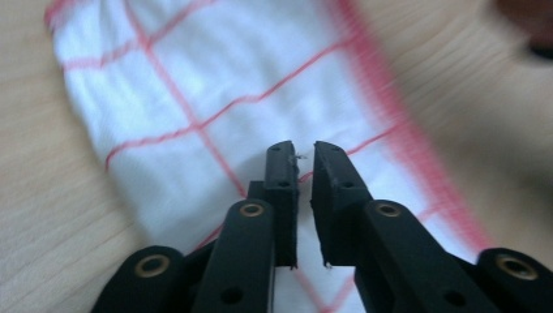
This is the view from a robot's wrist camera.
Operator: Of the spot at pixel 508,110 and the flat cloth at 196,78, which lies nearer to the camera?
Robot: The flat cloth at 196,78
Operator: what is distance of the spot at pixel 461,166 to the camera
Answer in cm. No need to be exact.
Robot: About 17 cm
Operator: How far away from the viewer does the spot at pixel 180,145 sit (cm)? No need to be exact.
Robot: About 13 cm
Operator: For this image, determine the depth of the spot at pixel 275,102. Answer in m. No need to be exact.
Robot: About 0.15 m
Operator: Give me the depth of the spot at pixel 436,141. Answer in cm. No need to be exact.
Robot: About 17 cm
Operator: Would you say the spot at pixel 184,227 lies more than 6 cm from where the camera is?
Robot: Yes
